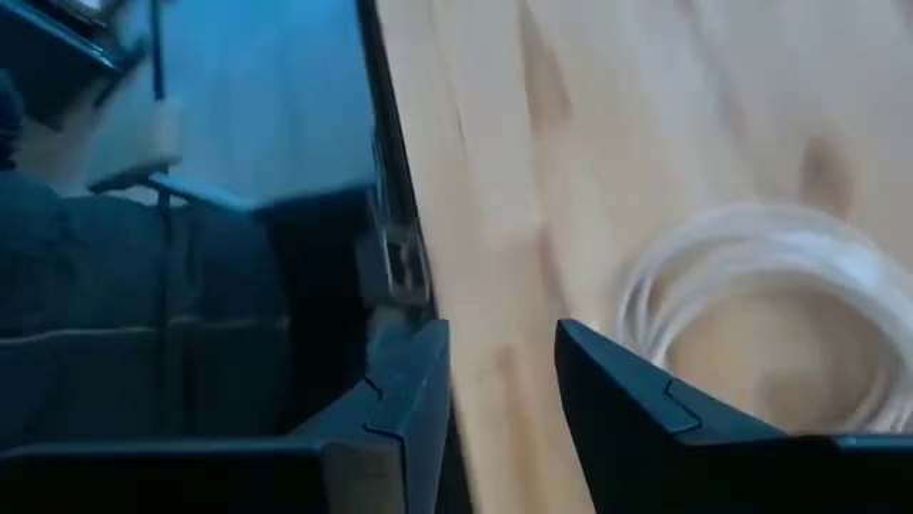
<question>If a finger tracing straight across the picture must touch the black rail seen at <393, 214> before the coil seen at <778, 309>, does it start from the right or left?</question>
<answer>Left.</answer>
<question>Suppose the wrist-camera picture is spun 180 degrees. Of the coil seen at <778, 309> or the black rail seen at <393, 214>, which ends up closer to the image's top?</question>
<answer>The coil.</answer>
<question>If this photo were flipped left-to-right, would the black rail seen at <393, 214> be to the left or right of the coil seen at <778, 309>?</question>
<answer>Right.</answer>
